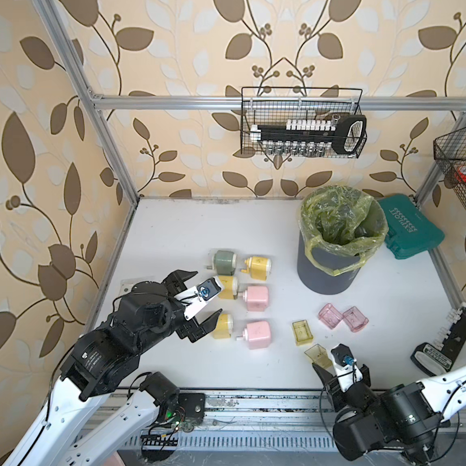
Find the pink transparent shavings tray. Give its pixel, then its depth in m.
(328, 313), 0.914 m
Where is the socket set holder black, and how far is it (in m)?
(343, 135), 0.848 m
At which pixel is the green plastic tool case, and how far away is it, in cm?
(412, 231), 105.6 cm
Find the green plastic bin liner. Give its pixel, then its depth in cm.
(340, 226), 90.5 cm
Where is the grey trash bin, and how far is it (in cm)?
(321, 281), 98.1 cm
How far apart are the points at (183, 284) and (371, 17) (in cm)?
81.0
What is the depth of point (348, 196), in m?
0.855
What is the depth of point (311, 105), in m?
0.920
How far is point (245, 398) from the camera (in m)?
0.783
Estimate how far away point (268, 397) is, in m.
0.784
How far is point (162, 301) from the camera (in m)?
0.468
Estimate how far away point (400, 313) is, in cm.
90.6
